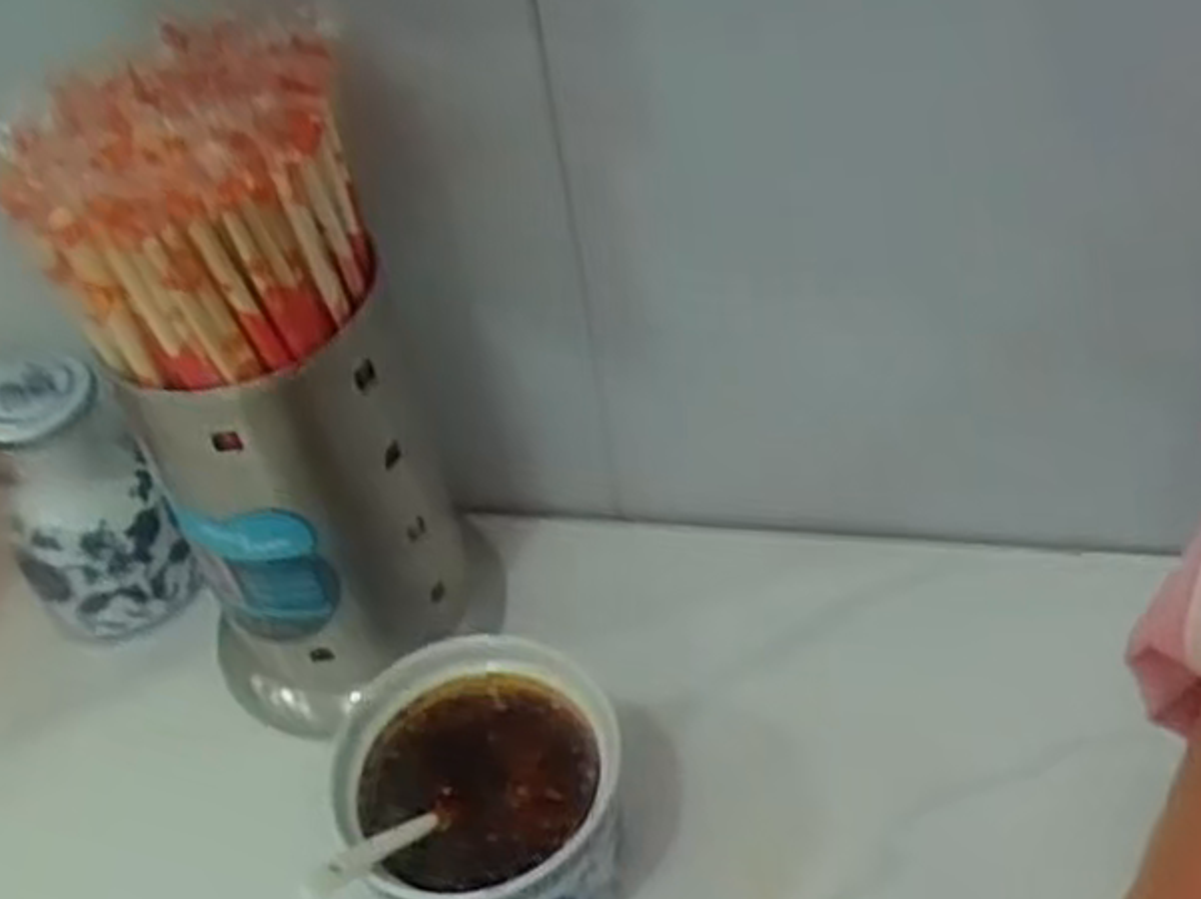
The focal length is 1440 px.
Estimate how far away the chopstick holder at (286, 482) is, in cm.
53.9
